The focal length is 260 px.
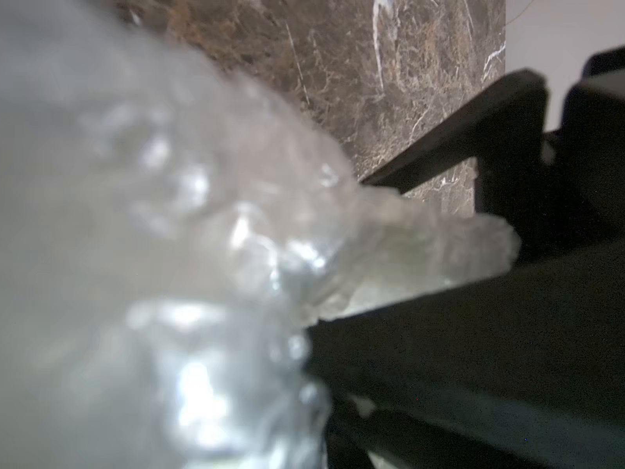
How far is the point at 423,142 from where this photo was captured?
0.287ft

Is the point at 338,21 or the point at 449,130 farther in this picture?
the point at 338,21

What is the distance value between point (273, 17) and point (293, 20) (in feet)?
0.04

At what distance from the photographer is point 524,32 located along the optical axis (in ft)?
1.16

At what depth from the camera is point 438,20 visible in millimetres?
204

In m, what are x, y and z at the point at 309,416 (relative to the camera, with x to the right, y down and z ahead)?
(-0.001, 0.045, 0.070)

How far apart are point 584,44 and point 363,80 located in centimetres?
38.7

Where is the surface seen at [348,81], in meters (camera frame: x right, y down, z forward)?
(0.020, -0.078, 0.142)

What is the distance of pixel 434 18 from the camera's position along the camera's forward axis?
0.647ft

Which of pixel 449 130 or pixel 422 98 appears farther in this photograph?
pixel 422 98

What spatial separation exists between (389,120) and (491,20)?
241 millimetres

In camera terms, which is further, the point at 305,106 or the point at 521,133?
the point at 305,106

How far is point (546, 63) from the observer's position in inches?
13.77

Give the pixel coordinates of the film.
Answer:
[132,243]

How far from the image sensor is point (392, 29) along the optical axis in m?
0.16

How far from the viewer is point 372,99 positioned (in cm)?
15.7

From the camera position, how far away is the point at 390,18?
161 millimetres

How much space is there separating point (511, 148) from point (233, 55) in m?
0.10
